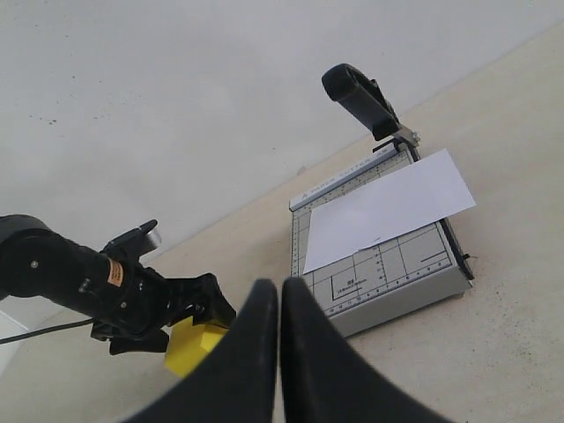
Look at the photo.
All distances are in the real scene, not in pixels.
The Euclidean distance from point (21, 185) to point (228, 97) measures 0.427 meters.
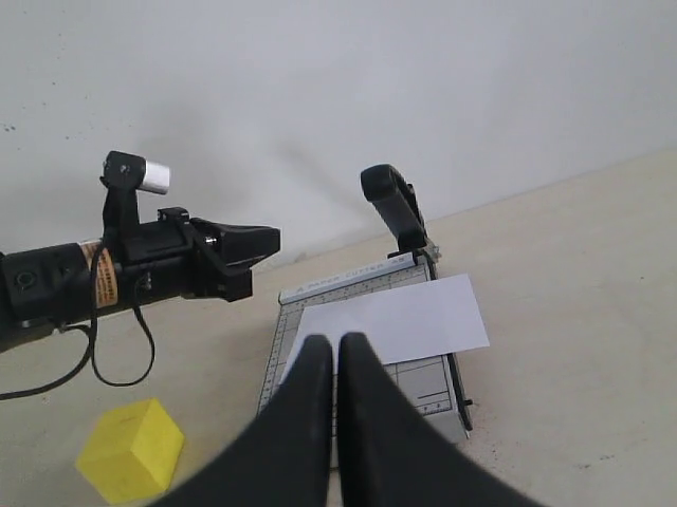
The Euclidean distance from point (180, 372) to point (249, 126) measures 0.316 meters.
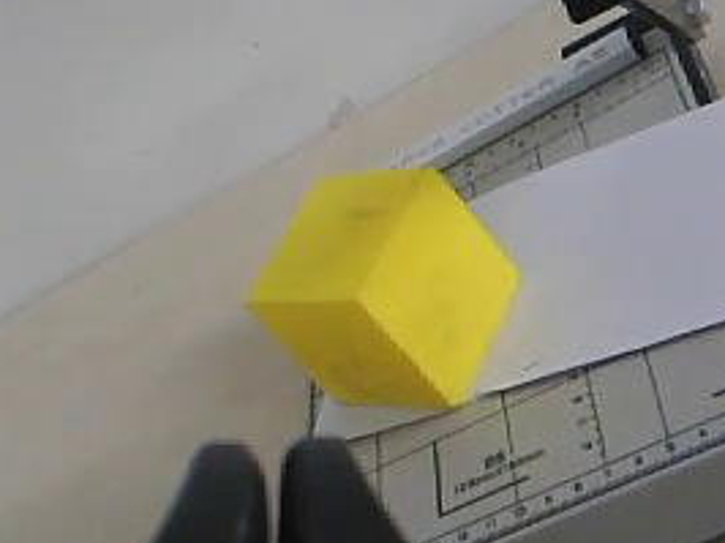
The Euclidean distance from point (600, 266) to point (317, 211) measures 0.102 meters.
